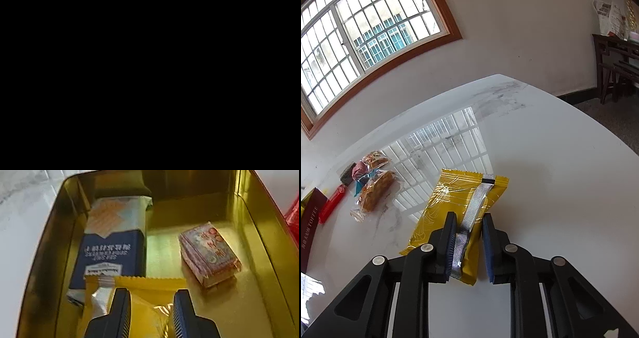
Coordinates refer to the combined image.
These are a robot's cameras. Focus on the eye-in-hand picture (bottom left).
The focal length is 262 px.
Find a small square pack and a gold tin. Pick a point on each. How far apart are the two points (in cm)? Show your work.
Small square pack: at (210, 253), depth ≈ 18.9 cm
Gold tin: at (289, 263), depth ≈ 16.0 cm
Difference across the image ≈ 5.1 cm
Depth difference = 18.9 - 16.0 = 2.9 cm
Total distance = sqrt(difference across the image^2 + depth difference^2) = sqrt(5.1^2 + 2.9^2) = 5.9 cm
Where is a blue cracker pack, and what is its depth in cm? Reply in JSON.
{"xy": [113, 242], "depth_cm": 21.3}
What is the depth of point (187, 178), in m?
0.247
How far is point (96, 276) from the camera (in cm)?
18.5
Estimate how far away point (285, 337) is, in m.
0.153
